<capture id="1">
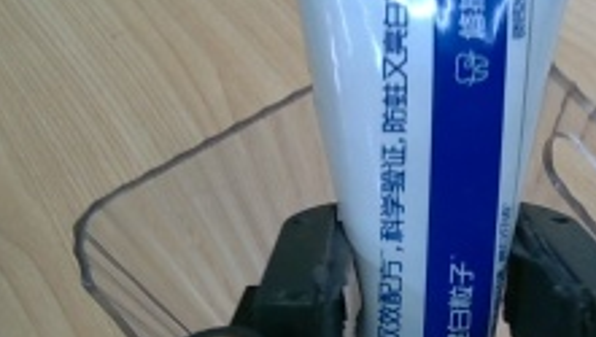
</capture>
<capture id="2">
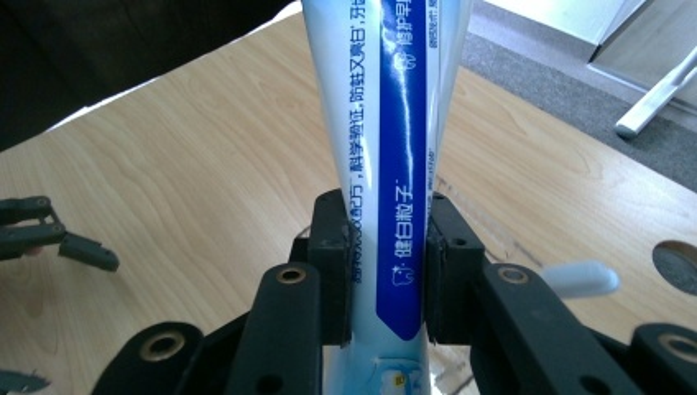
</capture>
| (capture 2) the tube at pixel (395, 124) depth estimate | 8 cm |
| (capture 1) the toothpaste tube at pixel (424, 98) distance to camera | 7 cm |
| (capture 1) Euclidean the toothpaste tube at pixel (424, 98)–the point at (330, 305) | 3 cm |
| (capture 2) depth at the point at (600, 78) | 135 cm |
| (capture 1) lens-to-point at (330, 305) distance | 7 cm |
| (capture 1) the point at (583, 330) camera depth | 7 cm |
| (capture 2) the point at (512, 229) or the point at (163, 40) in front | the point at (512, 229) |
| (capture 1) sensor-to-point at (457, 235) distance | 8 cm |
